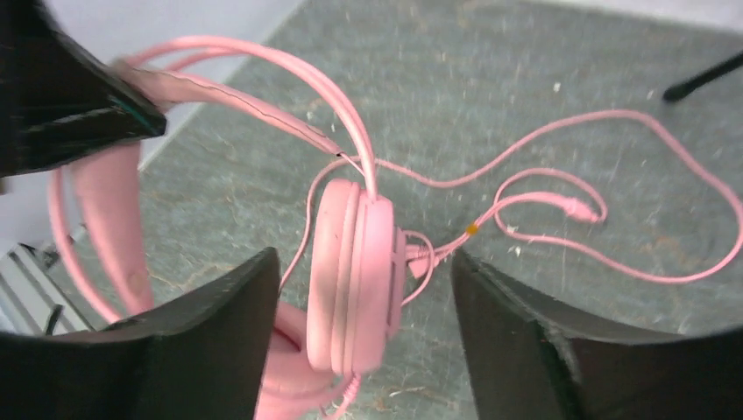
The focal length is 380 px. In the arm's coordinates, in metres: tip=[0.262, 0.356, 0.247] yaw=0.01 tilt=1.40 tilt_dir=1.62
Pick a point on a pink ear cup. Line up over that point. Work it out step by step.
Pink ear cup: at (349, 315)
Going straight down, the gripper lands at: (379, 274)
Gap right in the picture ≈ -0.016 m
Gap up in the picture ≈ -0.016 m
Picture right, in the arm's axes = (cos(yaw), sin(yaw)) = (cos(0.01), sin(0.01)) = (1.000, 0.010)
Picture up, in the arm's axes = (-sin(yaw), cos(yaw)) = (-0.010, 1.000)
Move = gap right · picture right + gap up · picture up = -0.016 · (1.000, 0.010) + (-0.016) · (-0.010, 1.000) = (-0.016, -0.016) m
Target = tip + move = (0.262, 0.356) + (-0.016, -0.016) = (0.246, 0.340) m
Length of the move = √((-0.016)² + (-0.016)²) = 0.023 m
Lined up already (within 0.02 m)? 0.023 ≥ 0.02, so no
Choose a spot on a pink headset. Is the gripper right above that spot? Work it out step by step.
Pink headset: at (329, 340)
Going straight down, the gripper lands at: (379, 274)
Gap right in the picture ≈ -0.028 m
Gap up in the picture ≈ -0.025 m
Picture right, in the arm's axes = (cos(yaw), sin(yaw)) = (cos(0.01), sin(0.01)) = (1.000, 0.010)
Picture up, in the arm's axes = (-sin(yaw), cos(yaw)) = (-0.010, 1.000)
Move = gap right · picture right + gap up · picture up = -0.028 · (1.000, 0.010) + (-0.025) · (-0.010, 1.000) = (-0.028, -0.025) m
Target = tip + move = (0.262, 0.356) + (-0.028, -0.025) = (0.234, 0.331) m
Length of the move = √((-0.028)² + (-0.025)²) = 0.038 m
Lined up (within 0.02 m)? 0.038 ≥ 0.02, so no
